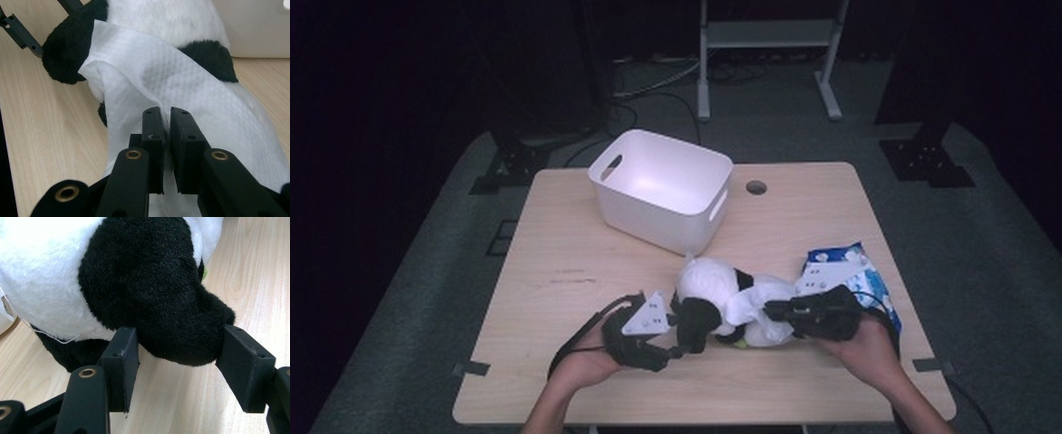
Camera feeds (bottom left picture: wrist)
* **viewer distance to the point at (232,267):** 23 centimetres
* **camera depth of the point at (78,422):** 5 centimetres
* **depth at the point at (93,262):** 11 centimetres
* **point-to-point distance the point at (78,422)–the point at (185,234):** 10 centimetres
